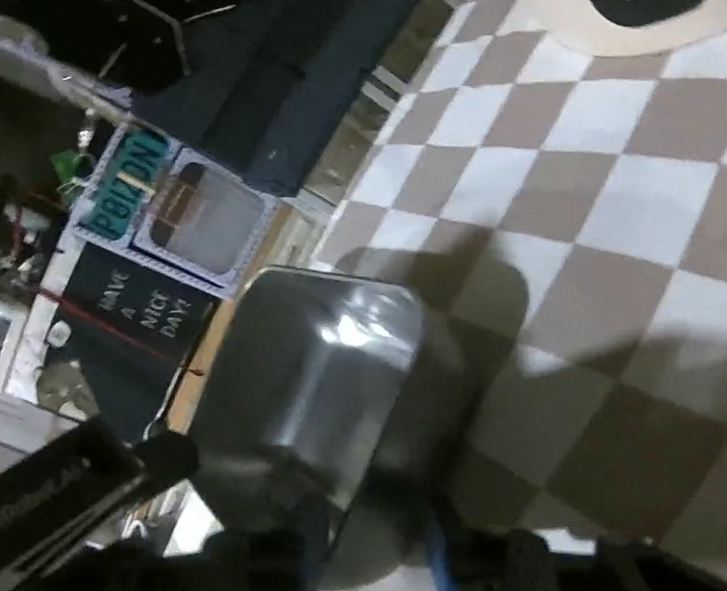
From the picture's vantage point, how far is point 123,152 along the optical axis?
5.107 feet

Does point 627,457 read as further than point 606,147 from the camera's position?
No

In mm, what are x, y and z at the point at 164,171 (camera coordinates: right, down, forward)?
(-612, -397, 1620)

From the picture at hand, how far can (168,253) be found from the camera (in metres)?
1.69

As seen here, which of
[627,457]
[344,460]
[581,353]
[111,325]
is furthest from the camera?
[111,325]

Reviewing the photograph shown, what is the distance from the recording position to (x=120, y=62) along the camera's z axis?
1.43 meters

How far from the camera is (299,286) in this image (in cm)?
24.9

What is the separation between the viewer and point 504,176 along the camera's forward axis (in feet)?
0.78

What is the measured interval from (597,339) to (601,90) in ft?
0.38

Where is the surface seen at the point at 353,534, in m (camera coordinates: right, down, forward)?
(-0.003, 0.068, 0.148)

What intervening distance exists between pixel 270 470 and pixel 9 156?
6.519 feet

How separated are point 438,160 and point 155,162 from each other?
5.003 feet

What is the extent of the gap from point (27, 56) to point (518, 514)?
5.765ft

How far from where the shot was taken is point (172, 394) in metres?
1.87

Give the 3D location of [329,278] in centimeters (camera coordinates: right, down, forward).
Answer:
(-1.3, -0.7, 22.0)

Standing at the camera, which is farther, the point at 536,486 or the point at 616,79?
the point at 616,79

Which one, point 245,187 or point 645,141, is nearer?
point 645,141

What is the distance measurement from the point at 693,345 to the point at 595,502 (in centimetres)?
5.4

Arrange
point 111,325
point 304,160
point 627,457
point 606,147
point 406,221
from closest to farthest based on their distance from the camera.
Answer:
point 627,457, point 606,147, point 406,221, point 304,160, point 111,325

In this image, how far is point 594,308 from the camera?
17.3 centimetres

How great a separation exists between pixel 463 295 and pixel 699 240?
9.9 centimetres

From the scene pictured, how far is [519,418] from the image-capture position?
0.581 ft

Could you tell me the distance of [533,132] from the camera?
23.3 cm
